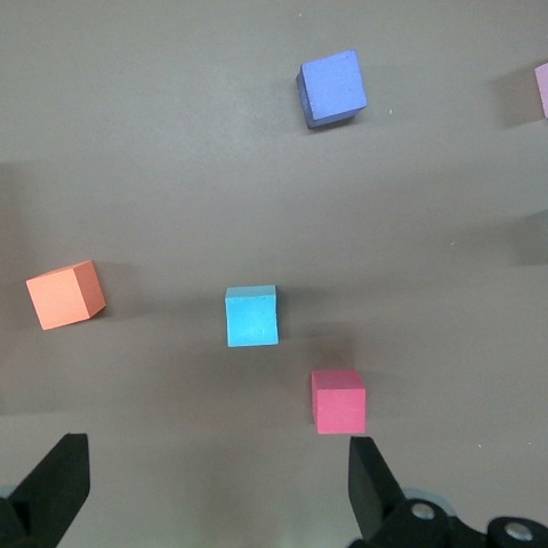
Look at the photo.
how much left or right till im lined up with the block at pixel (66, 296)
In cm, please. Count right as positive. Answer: -20.2
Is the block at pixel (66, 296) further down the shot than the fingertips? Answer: no
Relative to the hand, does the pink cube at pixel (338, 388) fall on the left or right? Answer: right
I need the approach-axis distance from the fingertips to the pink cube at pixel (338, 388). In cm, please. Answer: 35.6
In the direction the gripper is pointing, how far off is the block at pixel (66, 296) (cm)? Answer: 35.1
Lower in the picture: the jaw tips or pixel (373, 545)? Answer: pixel (373, 545)
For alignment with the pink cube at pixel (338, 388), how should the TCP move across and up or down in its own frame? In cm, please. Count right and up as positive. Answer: 11.6, -10.0
